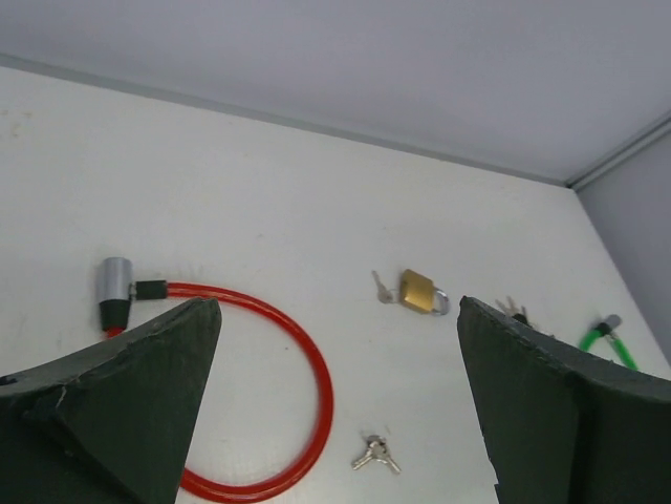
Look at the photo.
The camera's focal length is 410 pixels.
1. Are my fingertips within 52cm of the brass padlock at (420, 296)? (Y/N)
Y
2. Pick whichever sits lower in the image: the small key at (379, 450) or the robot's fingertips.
the small key at (379, 450)
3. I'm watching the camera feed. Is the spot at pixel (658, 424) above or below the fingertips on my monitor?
below
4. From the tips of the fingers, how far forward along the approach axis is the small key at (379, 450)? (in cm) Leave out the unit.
2.8
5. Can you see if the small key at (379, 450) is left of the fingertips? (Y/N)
N
